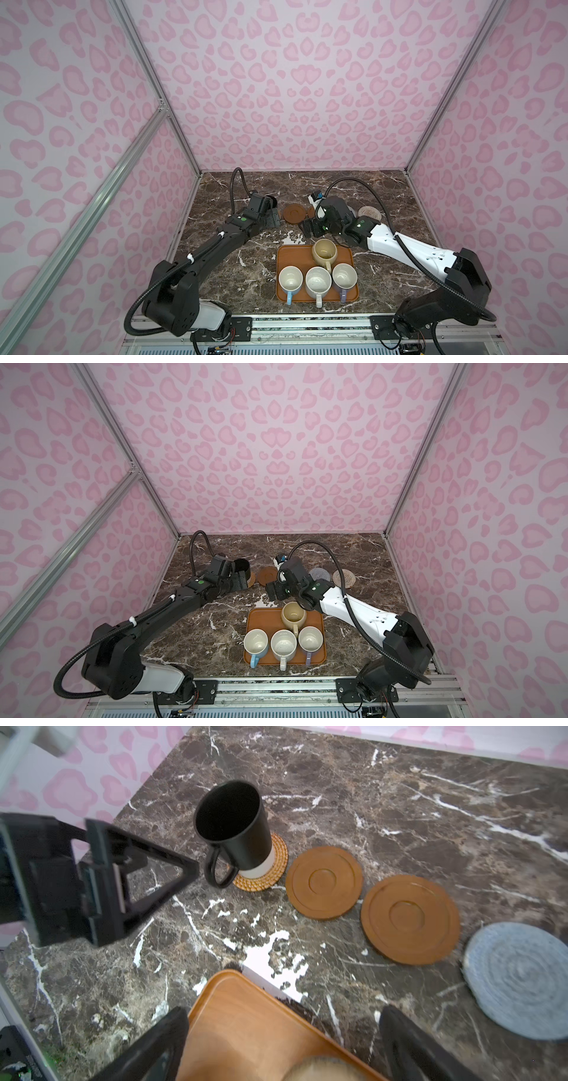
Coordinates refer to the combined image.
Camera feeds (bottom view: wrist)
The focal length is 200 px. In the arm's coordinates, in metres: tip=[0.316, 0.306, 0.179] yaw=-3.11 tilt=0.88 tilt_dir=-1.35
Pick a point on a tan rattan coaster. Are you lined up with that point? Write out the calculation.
Tan rattan coaster: pixel (273, 872)
Spot straight below the gripper: (310, 1000)
Offset right in the image ≈ -0.048 m
Offset up in the image ≈ 0.174 m
Image right, in the arm's axes = (cos(yaw), sin(yaw)) = (cos(-3.11), sin(-3.11)) = (-1.000, -0.032)
Image up, in the arm's axes = (-sin(yaw), cos(yaw)) = (0.032, -1.000)
Move = offset right · image right + offset up · image up = -0.048 · (-1.000, -0.032) + 0.174 · (0.032, -1.000) = (0.054, -0.172) m
Target = tip + move = (0.316, 0.306) + (0.054, -0.172) = (0.370, 0.134) m
Length of the move = √(0.054² + (-0.172)²) = 0.180 m
Lined up (within 0.02 m)? 0.180 ≥ 0.02, so no
